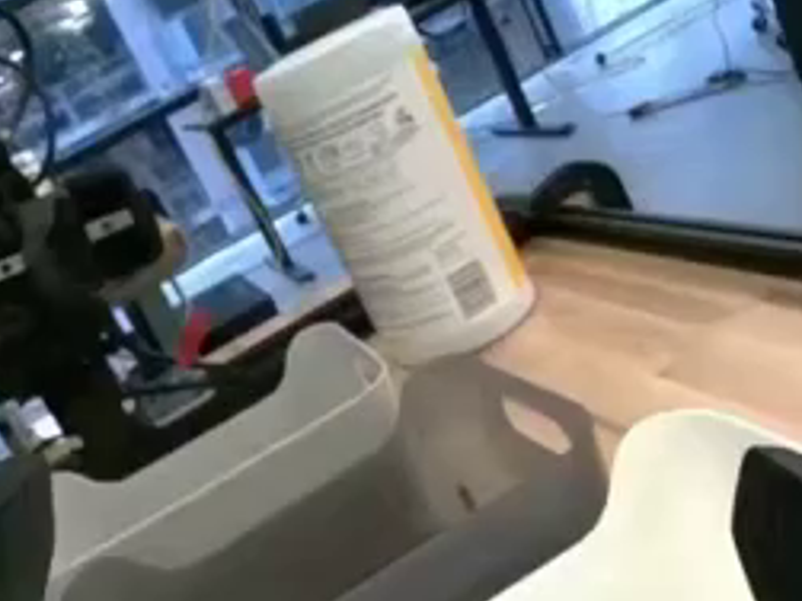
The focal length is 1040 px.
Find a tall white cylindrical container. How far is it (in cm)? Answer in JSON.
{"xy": [365, 126], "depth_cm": 61.8}
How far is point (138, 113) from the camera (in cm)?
370.4
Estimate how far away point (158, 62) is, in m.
3.684
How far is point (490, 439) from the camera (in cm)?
44.9
